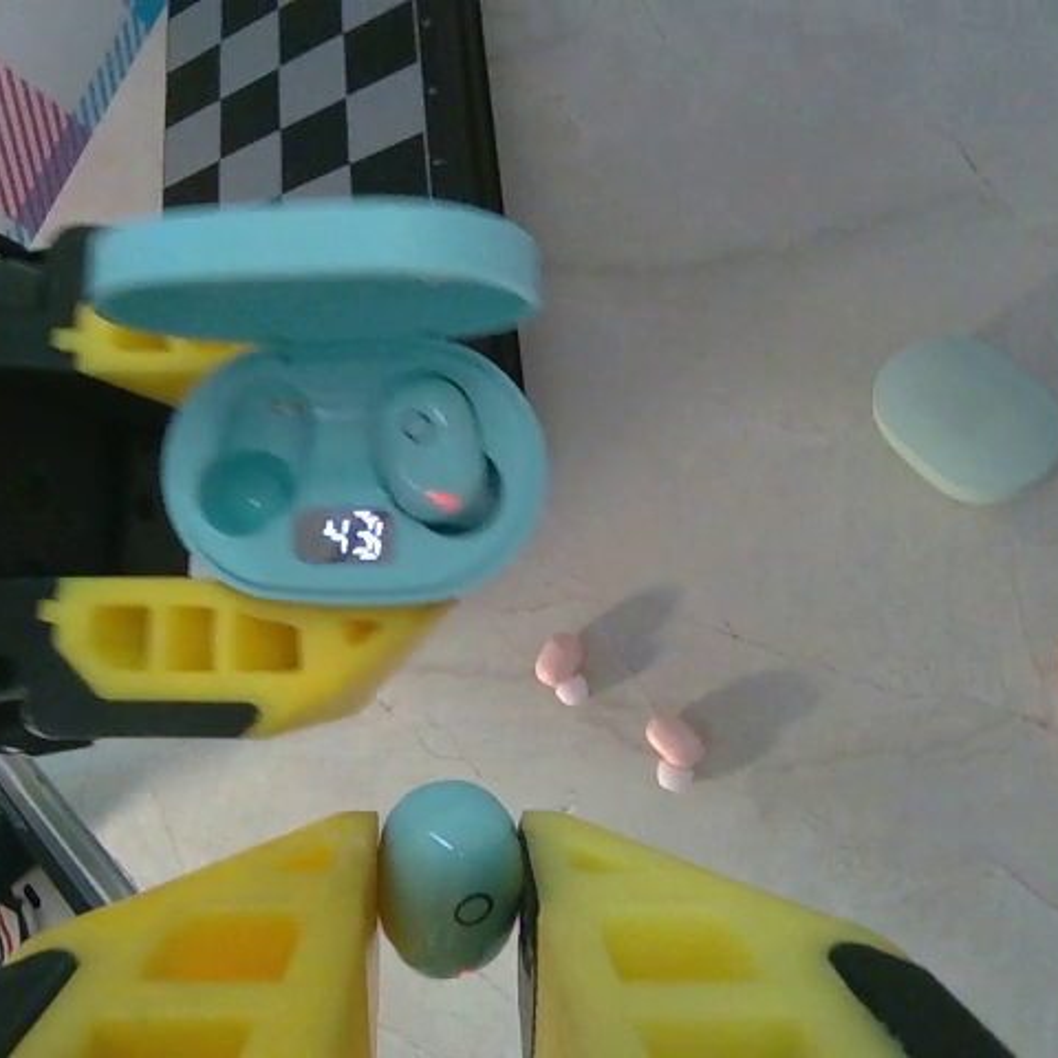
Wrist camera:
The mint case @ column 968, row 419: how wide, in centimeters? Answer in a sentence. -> The real width of the mint case @ column 968, row 419 is roughly 5.9 cm.
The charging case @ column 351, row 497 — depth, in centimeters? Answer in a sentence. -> Along the camera's viewing axis, the charging case @ column 351, row 497 is 13.2 cm out.
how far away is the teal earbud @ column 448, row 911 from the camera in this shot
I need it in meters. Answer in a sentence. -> In camera coordinates, the teal earbud @ column 448, row 911 has a depth of 0.084 m.
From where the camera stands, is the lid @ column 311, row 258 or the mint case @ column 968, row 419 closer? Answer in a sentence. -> In this photo, of the lid @ column 311, row 258 and the mint case @ column 968, row 419, the one closer to the camera is the lid.
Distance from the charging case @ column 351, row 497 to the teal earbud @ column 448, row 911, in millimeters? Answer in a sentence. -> The actual distance between the teal earbud @ column 448, row 911 and the charging case @ column 351, row 497 is close to 65 mm.
